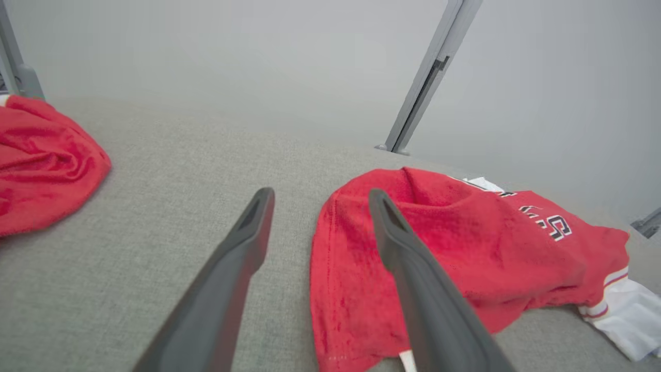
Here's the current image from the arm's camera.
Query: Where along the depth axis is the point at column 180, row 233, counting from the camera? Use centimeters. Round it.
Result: 20 cm.
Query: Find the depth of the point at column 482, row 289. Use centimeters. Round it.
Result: 17 cm.
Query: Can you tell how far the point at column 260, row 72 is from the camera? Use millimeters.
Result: 621 mm.
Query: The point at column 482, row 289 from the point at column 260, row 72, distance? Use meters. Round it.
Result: 0.63 m.
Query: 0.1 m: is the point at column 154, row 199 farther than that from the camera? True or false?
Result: True.
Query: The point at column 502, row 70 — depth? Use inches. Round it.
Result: 24 in.
